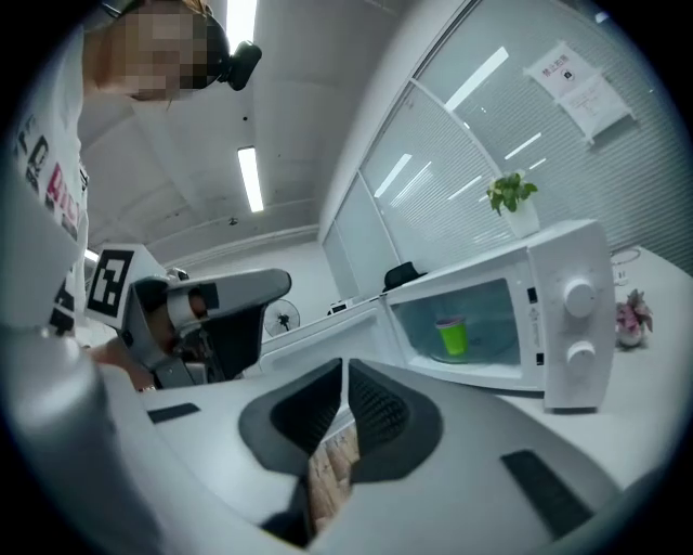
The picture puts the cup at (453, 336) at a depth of 0.325 meters.
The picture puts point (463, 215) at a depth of 0.896 meters.
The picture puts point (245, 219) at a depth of 3.131 meters.
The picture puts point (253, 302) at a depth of 0.126 meters.
